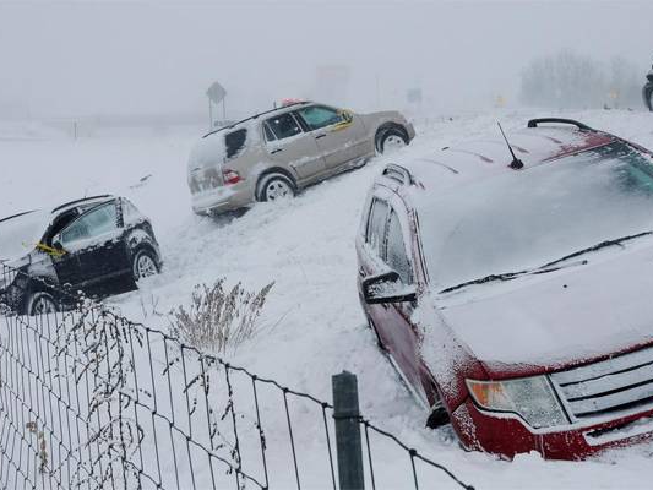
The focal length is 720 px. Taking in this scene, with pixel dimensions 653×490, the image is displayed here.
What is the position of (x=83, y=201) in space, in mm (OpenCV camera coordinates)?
(-4018, -721, 12078)

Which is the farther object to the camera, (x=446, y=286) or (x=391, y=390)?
(x=391, y=390)

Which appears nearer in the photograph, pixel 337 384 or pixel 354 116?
pixel 337 384

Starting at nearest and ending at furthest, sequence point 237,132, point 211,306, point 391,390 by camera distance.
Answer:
point 391,390, point 211,306, point 237,132

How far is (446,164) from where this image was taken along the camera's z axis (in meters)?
5.28

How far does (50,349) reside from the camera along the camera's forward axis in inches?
289

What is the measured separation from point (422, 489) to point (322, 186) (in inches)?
461

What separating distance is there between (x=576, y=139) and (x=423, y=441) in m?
2.53

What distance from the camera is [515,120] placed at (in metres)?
18.2

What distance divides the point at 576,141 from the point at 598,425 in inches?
98.9

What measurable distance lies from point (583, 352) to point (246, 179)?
36.1 feet

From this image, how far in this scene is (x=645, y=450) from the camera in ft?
10.4

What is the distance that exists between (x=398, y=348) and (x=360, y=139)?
420 inches

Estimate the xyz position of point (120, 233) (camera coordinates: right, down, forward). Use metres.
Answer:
(-3.42, -0.19, 12.10)

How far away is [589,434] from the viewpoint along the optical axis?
324cm

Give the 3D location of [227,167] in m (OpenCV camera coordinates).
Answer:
(-1.88, -1.48, 13.76)

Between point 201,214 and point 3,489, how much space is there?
33.0ft

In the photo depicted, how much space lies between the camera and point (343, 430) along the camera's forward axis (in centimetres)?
177

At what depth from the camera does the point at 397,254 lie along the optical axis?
16.3 feet

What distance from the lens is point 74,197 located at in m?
29.9

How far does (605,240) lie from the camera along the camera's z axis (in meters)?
4.15

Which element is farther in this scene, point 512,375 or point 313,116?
point 313,116

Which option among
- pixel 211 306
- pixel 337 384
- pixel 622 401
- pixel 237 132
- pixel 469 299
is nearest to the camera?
pixel 337 384
